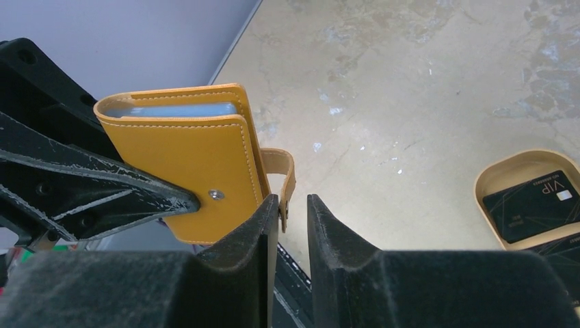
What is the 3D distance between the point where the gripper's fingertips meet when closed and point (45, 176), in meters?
0.134

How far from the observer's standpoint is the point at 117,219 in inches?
6.96

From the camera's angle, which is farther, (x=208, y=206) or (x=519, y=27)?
(x=519, y=27)

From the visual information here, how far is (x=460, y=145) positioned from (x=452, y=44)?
0.152m

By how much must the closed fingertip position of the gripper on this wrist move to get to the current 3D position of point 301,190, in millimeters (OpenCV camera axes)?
(13, 23, 383)

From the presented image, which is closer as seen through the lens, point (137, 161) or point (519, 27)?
point (137, 161)

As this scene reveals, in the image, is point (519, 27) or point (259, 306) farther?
point (519, 27)

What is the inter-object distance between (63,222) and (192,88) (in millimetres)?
110

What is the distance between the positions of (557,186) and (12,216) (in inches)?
18.83

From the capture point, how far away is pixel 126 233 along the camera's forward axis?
801 mm

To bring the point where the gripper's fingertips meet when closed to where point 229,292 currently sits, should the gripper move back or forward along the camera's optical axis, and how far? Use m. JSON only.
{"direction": "back", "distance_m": 0.099}

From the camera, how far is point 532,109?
36.9 cm

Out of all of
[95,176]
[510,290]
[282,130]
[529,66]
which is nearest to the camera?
[510,290]

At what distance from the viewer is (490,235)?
1.223ft

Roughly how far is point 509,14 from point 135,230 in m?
0.891

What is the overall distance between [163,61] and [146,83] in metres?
0.064

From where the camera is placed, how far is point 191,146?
0.142m

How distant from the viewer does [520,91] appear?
1.240 ft

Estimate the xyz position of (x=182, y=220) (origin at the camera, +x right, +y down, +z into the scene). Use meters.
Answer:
(-0.070, 0.032, 0.184)

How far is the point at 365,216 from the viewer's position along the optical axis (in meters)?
0.463

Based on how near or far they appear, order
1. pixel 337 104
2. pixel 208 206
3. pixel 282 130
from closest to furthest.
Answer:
pixel 208 206
pixel 337 104
pixel 282 130

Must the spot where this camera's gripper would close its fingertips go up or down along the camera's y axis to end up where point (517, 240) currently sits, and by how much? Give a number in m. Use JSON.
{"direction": "down", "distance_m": 0.070}

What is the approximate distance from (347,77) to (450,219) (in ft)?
0.929

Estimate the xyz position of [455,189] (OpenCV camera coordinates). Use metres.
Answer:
(0.217, 0.028, 0.402)

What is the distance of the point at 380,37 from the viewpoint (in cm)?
49.4

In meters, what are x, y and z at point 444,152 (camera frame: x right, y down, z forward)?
(0.210, -0.024, 0.416)

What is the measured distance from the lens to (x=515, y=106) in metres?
0.379
